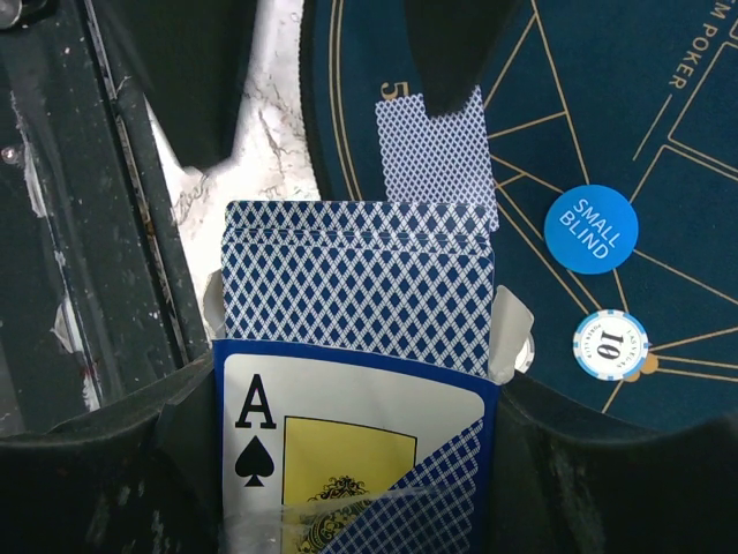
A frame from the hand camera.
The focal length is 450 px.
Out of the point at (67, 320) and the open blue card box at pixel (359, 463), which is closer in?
open blue card box at pixel (359, 463)

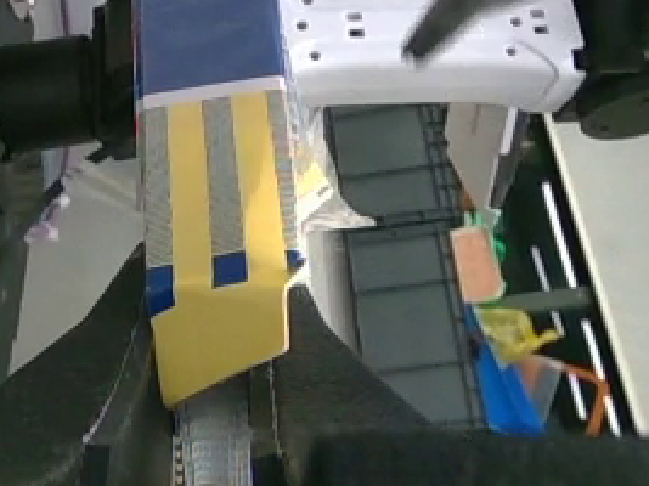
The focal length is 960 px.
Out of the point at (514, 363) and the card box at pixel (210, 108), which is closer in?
card box at pixel (210, 108)

